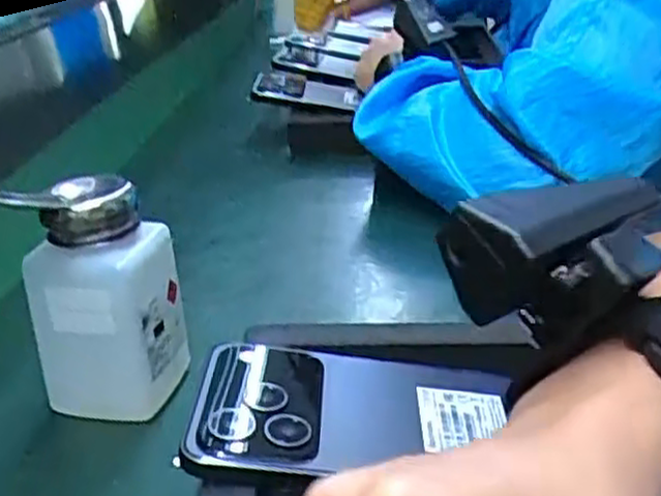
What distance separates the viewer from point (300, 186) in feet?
2.129

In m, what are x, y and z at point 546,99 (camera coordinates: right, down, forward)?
(0.142, -0.097, 0.511)

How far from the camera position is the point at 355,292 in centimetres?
50.2

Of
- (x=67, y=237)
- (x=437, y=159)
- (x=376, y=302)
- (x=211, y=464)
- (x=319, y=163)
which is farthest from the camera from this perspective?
(x=319, y=163)

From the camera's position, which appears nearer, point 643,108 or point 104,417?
point 104,417

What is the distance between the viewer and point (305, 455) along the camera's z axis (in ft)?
0.920

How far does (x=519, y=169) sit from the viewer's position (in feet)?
1.694

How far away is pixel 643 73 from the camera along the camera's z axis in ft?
1.721

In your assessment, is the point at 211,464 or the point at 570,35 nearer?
the point at 211,464

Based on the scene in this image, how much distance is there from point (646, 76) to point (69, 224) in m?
0.389

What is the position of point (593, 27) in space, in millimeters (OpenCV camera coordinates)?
(181, -151, 534)

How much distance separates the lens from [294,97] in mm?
738

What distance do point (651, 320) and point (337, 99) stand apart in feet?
1.900

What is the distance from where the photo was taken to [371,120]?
0.589 meters

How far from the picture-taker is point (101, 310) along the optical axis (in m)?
0.334

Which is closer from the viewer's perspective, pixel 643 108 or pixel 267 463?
pixel 267 463

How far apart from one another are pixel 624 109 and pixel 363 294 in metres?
0.211

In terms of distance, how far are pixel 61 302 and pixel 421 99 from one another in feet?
1.083

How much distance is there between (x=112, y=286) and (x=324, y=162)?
409mm

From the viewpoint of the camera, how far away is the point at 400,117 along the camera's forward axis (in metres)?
0.584

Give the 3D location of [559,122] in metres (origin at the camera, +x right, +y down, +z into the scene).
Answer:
(0.150, -0.082, 0.510)

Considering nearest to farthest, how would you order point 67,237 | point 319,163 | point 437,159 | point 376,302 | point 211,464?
1. point 211,464
2. point 67,237
3. point 376,302
4. point 437,159
5. point 319,163

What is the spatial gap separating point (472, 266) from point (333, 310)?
276 millimetres
